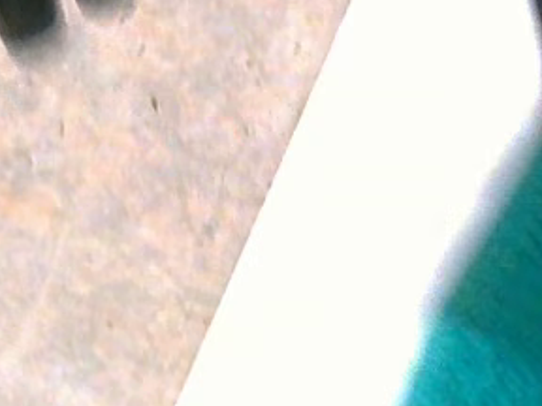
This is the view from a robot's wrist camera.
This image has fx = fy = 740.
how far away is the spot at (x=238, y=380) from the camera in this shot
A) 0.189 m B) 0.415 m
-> B
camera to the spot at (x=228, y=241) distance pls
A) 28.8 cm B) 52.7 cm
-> B
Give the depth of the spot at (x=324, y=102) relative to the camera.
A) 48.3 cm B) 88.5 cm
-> A
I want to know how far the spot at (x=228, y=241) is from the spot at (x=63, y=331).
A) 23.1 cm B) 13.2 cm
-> B
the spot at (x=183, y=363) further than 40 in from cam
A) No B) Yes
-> A
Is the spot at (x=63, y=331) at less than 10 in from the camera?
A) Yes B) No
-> B
